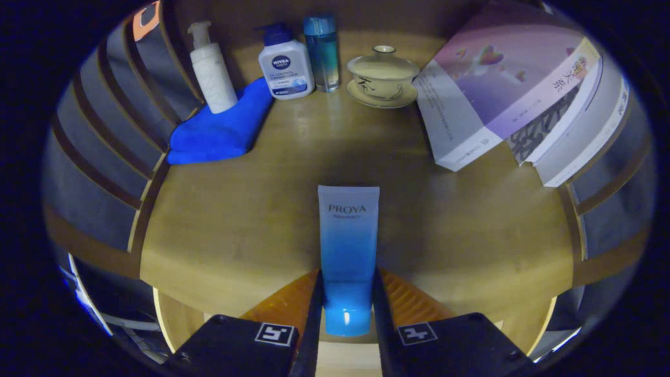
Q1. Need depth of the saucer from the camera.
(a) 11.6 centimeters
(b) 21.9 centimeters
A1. (b)

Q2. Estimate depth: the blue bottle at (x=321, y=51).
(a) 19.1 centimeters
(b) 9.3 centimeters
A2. (a)

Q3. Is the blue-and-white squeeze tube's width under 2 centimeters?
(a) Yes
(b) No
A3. (b)

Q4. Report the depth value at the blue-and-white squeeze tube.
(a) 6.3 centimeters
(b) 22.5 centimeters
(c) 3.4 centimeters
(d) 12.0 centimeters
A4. (d)

